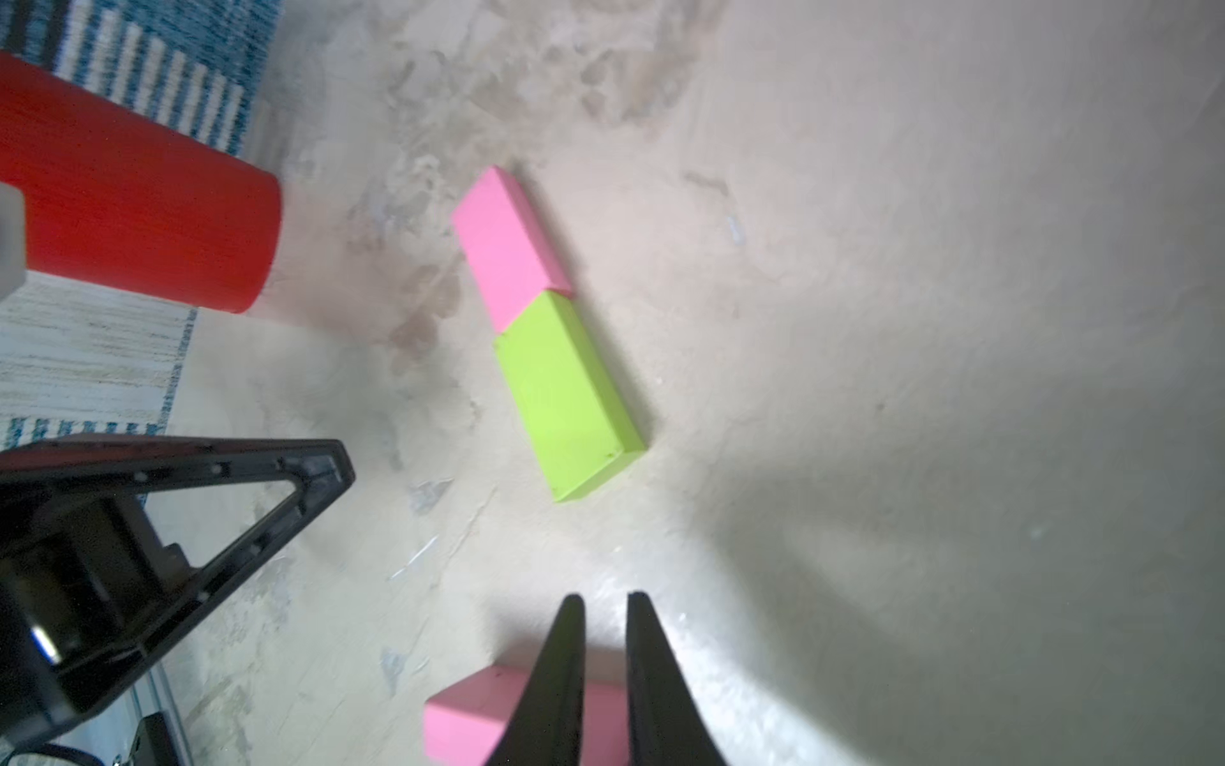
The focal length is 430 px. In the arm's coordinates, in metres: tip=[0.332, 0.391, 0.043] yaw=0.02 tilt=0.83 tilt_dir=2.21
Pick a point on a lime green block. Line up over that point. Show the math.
Lime green block: pixel (584, 437)
Spot straight below the gripper: (675, 586)
Error right in the picture ~ -0.022 m
Error up in the picture ~ 0.039 m
Picture right, in the arm's axes = (cos(yaw), sin(yaw)) = (cos(0.02), sin(0.02)) = (1.000, 0.020)
Picture up, in the arm's axes = (-sin(yaw), cos(yaw)) = (-0.020, 1.000)
Move = error right * picture right + error up * picture up = -0.022 * (1.000, 0.020) + 0.039 * (-0.020, 1.000) = (-0.023, 0.039) m
Goal = tip + move = (0.332, 0.391) + (-0.023, 0.039) = (0.309, 0.430) m
Length of the move = sqrt((-0.023)**2 + 0.039**2) = 0.045 m
Lined up already (within 0.02 m)? 0.045 >= 0.02, so no
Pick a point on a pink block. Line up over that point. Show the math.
Pink block: pixel (512, 259)
Spot straight below the gripper: (675, 586)
Error right in the picture ~ -0.054 m
Error up in the picture ~ 0.100 m
Picture right, in the arm's axes = (cos(yaw), sin(yaw)) = (cos(0.02), sin(0.02)) = (1.000, 0.020)
Picture up, in the arm's axes = (-sin(yaw), cos(yaw)) = (-0.020, 1.000)
Move = error right * picture right + error up * picture up = -0.054 * (1.000, 0.020) + 0.100 * (-0.020, 1.000) = (-0.056, 0.099) m
Goal = tip + move = (0.332, 0.391) + (-0.056, 0.099) = (0.276, 0.490) m
Length of the move = sqrt((-0.056)**2 + 0.099**2) = 0.114 m
Lined up already (within 0.02 m)? 0.114 >= 0.02, so no
